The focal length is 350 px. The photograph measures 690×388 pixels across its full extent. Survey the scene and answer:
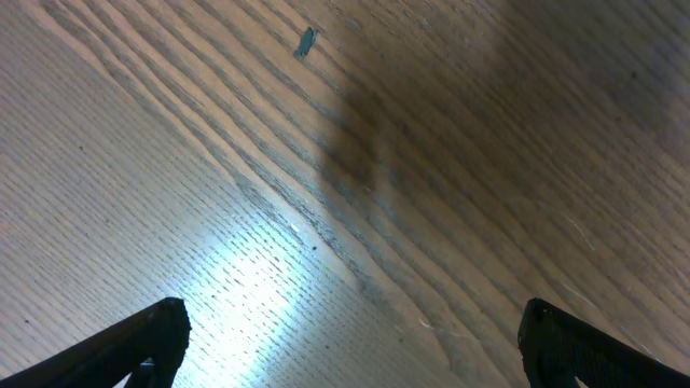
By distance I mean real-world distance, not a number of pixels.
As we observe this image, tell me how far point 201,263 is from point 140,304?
4.2 cm

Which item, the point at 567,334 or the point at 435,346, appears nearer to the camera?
the point at 567,334

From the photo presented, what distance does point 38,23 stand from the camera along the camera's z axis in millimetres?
168

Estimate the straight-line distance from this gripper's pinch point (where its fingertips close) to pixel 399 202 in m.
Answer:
0.09

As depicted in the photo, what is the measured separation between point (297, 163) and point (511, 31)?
0.12 meters

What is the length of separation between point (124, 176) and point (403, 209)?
0.14 meters

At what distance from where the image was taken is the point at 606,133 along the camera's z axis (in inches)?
6.42

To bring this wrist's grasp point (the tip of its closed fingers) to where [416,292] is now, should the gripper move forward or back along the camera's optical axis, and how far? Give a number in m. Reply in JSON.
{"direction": "forward", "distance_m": 0.083}

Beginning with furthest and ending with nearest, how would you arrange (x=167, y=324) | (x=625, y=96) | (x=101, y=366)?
(x=625, y=96)
(x=167, y=324)
(x=101, y=366)

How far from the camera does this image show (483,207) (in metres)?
0.17

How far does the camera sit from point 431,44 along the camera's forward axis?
16.1 cm

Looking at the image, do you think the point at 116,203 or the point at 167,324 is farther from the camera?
the point at 116,203

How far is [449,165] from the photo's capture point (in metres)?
0.17

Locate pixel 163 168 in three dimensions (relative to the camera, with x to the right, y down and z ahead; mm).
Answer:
(-92, -13, 175)

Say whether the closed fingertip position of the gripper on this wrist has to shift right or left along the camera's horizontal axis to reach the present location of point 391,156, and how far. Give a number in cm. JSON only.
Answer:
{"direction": "right", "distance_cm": 2.2}

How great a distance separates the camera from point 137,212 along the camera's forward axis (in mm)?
179

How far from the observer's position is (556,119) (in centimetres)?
16.3

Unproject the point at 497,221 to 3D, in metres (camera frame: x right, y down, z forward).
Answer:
(0.074, 0.013, 0.171)

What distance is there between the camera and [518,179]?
16.8 cm

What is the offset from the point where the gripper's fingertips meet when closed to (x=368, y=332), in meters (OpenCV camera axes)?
(0.012, 0.038, 0.087)

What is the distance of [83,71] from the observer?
17.0cm

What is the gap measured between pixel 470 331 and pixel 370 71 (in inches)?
5.49

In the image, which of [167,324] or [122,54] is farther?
[122,54]

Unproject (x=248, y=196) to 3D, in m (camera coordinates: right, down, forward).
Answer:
(-0.049, 0.001, 0.175)

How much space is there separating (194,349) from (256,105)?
0.440 feet

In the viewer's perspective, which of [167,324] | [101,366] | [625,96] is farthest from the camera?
[625,96]

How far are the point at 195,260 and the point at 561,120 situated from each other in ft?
0.63
